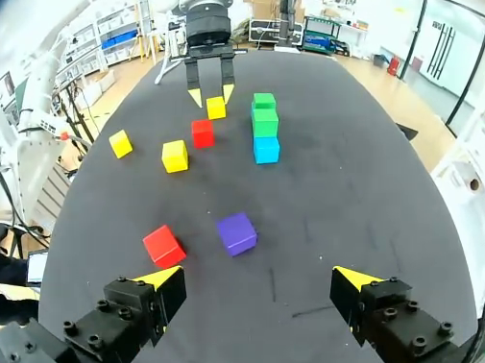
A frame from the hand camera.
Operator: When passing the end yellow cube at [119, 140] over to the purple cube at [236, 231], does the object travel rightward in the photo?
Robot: Yes
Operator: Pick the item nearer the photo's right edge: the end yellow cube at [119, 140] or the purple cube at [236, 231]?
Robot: The purple cube
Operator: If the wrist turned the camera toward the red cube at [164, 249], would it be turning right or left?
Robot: Left
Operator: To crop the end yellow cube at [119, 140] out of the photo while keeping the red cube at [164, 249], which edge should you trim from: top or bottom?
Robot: Top
